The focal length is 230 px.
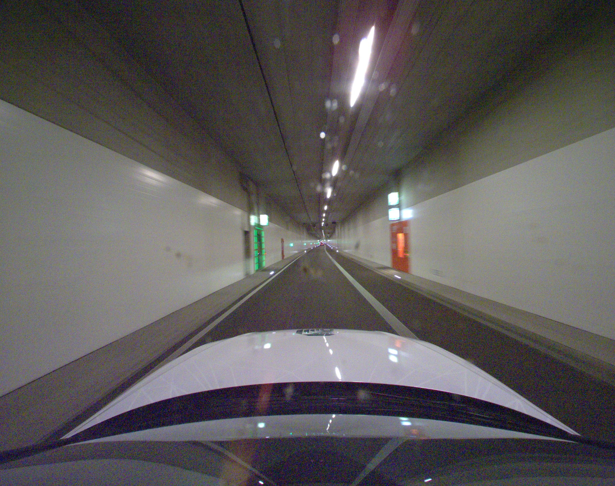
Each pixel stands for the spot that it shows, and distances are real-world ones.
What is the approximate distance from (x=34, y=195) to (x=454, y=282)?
9.08 m

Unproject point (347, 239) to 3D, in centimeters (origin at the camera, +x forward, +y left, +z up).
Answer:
(3238, -503, 36)

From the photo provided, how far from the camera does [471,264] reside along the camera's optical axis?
251 inches

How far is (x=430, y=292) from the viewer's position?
6.83 meters

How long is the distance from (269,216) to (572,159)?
14.3 meters

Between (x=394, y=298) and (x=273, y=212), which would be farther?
(x=273, y=212)

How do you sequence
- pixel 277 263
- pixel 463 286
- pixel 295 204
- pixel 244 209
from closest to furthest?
pixel 463 286, pixel 244 209, pixel 277 263, pixel 295 204

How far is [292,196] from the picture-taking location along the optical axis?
17.0 metres

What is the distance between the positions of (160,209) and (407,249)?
10218 mm

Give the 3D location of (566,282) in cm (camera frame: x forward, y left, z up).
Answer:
(395, -438, -70)

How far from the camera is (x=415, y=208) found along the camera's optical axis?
9834 mm

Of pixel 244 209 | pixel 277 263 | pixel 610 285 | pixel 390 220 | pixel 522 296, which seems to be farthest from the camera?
pixel 277 263

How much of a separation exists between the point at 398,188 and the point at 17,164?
39.6ft

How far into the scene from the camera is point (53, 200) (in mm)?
2832

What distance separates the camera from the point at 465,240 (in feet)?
21.6

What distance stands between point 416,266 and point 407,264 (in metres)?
1.02

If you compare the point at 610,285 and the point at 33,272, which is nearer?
the point at 33,272

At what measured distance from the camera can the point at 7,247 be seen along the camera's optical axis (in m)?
2.39

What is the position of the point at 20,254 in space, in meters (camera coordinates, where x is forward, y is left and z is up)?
(2.52, 3.18, -0.14)

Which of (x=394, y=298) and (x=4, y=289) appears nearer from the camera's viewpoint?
(x=4, y=289)

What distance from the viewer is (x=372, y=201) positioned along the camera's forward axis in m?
17.2

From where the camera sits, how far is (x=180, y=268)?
17.9 ft

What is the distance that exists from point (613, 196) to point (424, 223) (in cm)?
575
